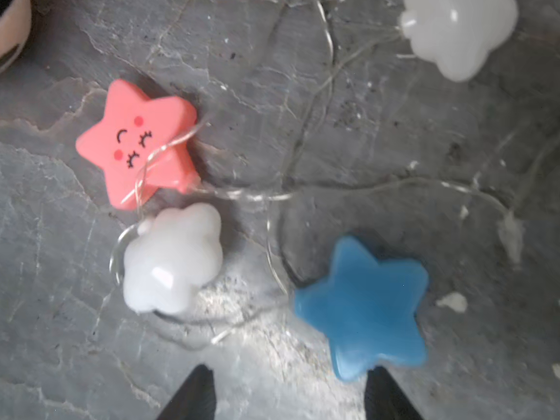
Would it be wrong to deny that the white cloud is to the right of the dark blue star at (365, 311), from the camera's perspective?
no
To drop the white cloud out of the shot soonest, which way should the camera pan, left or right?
right
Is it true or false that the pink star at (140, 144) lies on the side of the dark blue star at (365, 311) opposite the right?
true
